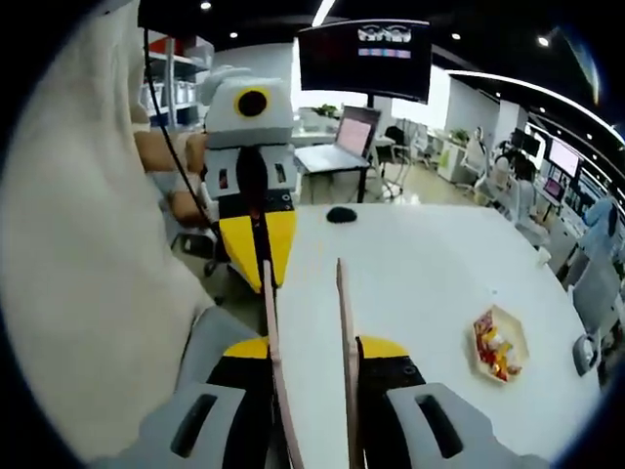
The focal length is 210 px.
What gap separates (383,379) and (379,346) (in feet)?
0.080

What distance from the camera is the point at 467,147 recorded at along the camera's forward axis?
97.18 inches

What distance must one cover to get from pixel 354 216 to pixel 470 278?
1.387 feet

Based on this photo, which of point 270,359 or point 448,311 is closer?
point 270,359

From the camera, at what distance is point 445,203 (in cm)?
248.4

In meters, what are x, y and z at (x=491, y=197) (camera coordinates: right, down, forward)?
(2.097, -0.524, 1.773)

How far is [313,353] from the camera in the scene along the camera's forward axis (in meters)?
0.337

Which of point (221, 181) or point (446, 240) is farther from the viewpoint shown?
point (446, 240)

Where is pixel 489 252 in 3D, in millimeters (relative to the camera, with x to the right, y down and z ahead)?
(641, 40, 566)

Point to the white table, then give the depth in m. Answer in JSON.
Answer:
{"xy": [420, 264], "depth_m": 0.520}

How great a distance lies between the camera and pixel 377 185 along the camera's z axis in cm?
269.6

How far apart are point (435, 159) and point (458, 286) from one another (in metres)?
4.305

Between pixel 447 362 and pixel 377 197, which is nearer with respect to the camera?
pixel 447 362

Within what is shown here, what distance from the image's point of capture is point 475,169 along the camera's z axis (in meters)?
2.443

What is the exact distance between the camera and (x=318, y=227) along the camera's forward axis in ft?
2.093

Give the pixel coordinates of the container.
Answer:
(498, 344)

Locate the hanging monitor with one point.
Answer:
[365, 57]

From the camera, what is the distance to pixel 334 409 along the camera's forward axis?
9.98 inches

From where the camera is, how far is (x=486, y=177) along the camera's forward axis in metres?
1.728

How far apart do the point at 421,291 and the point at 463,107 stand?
19.968ft
